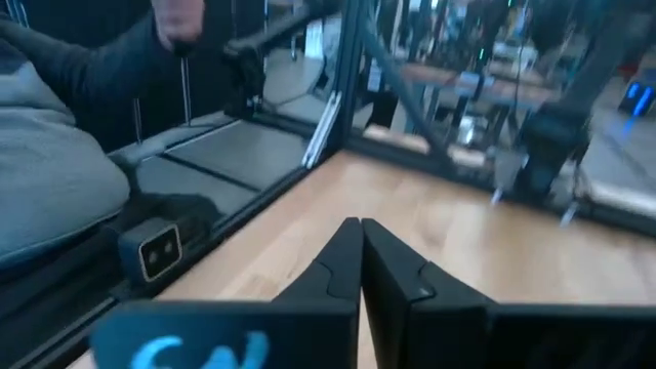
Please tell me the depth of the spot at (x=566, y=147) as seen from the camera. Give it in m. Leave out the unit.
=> 0.506
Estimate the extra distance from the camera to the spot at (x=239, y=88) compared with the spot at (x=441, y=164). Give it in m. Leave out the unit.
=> 0.111
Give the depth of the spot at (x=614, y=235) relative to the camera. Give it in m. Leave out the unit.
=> 0.490
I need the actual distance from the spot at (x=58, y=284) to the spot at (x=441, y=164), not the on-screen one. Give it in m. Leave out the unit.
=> 0.601
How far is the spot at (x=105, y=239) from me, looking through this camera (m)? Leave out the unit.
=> 0.511
